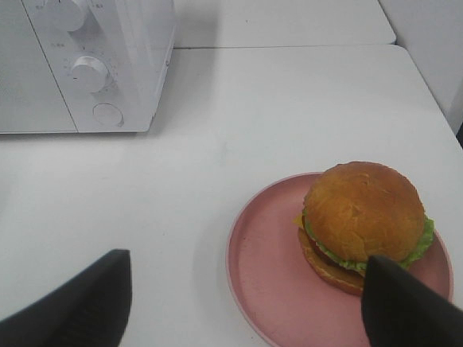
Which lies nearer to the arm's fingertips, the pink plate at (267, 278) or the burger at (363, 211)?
the burger

